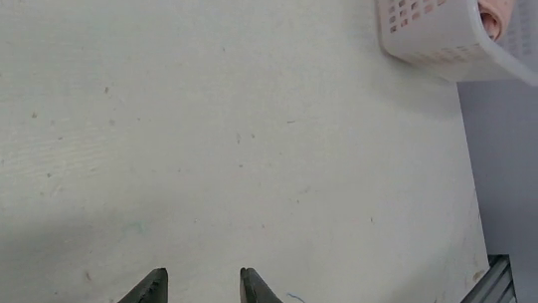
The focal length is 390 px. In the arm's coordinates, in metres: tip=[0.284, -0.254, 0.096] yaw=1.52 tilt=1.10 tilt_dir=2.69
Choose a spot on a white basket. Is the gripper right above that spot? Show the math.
White basket: pixel (433, 29)
Spot straight below the gripper: (114, 267)
Offset right in the image ≈ 0.283 m
Offset up in the image ≈ 0.225 m
Image right, in the arm's axes = (cos(yaw), sin(yaw)) = (cos(1.52), sin(1.52)) = (0.051, 0.999)
Image up, in the arm's axes = (-sin(yaw), cos(yaw)) = (-0.999, 0.051)
Move = offset right · image right + offset up · image up = 0.283 · (0.051, 0.999) + 0.225 · (-0.999, 0.051) = (-0.210, 0.294) m
New position = tip + move = (0.284, -0.254) + (-0.210, 0.294) = (0.074, 0.040) m
Length of the move = √((-0.210)² + 0.294²) = 0.361 m
Lined up (within 0.02 m)? 0.361 ≥ 0.02, so no
